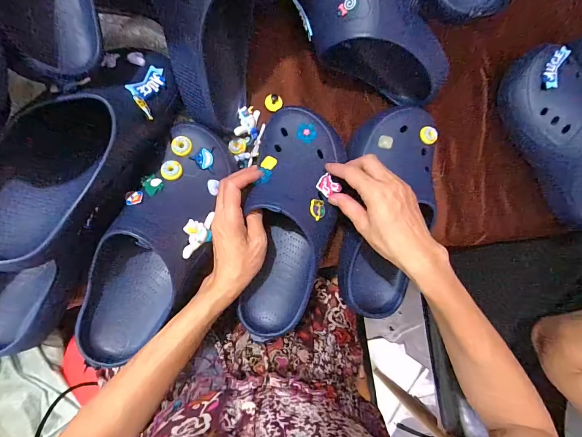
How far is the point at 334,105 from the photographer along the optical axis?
1.609 feet

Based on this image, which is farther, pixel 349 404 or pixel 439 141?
pixel 439 141

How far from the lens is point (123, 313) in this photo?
1.305 ft

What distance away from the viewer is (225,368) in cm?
40.3

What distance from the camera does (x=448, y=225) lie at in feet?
1.641

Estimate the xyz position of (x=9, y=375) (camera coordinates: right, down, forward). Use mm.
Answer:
(-638, 355, 731)

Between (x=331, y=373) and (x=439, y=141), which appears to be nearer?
(x=331, y=373)

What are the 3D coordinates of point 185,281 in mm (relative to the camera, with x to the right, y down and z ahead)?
(-121, 72, 369)

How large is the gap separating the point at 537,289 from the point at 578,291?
0.272 ft

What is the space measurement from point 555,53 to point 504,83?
71 mm

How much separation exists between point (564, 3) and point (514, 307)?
0.546m

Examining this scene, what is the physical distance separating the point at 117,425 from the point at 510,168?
618 millimetres

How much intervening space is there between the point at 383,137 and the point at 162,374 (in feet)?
1.264

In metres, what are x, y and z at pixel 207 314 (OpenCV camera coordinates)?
(-0.091, 0.104, 0.350)

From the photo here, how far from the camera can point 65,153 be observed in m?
0.324

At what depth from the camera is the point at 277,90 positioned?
0.478m

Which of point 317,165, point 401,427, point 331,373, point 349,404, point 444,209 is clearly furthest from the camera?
point 401,427

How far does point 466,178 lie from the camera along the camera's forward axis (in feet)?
1.690

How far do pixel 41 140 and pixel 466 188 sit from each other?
0.560m

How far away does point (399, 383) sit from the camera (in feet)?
3.763

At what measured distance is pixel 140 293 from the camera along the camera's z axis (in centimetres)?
40.4

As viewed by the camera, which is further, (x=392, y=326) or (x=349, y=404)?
(x=392, y=326)

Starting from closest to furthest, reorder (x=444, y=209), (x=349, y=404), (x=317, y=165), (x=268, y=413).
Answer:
(x=268, y=413) < (x=349, y=404) < (x=317, y=165) < (x=444, y=209)
